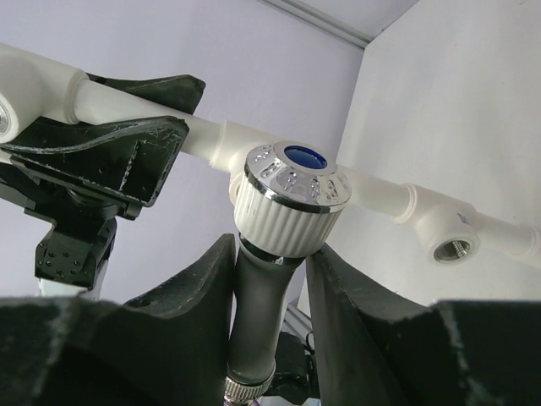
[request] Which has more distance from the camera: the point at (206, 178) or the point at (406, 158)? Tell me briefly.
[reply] Probably the point at (206, 178).
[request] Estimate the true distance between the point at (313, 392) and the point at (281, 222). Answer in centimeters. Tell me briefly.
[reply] I get 4.8 centimetres.
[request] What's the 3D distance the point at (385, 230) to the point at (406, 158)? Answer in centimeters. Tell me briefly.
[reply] Around 12.9 centimetres, point to point.
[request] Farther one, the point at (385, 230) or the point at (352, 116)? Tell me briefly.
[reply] The point at (352, 116), I'd say.
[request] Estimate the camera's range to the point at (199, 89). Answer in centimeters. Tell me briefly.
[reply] It's about 20.5 centimetres away.
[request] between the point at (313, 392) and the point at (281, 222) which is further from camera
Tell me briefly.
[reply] The point at (281, 222) is further away.
